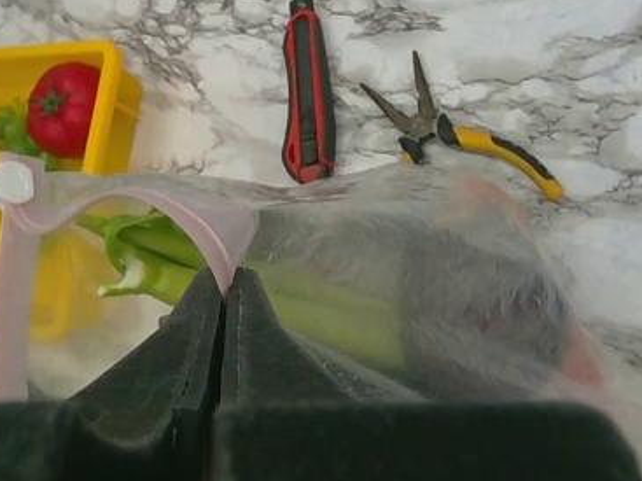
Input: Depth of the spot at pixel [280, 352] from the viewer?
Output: about 9.6 cm
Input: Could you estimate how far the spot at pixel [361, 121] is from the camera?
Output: about 51.6 cm
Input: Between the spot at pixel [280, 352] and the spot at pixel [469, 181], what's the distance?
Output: about 39.1 cm
